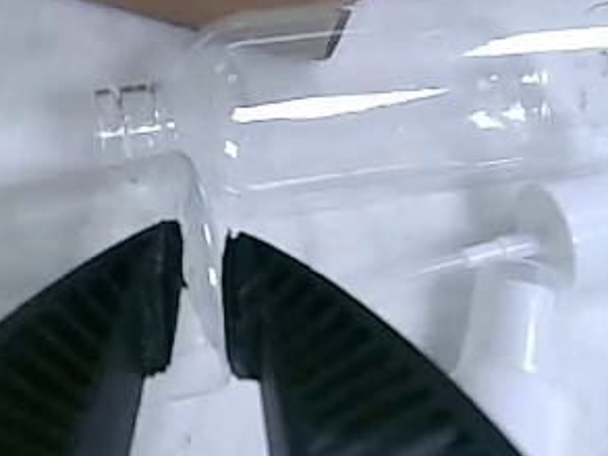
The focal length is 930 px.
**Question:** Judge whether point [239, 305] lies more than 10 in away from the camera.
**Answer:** Nope

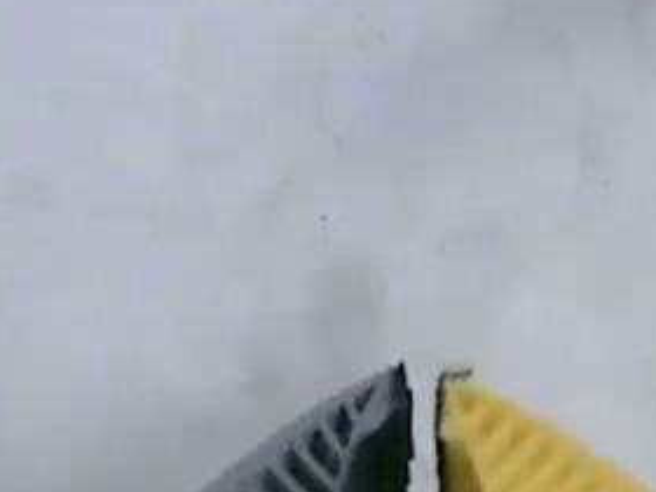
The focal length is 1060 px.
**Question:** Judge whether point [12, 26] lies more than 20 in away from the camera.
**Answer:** Nope

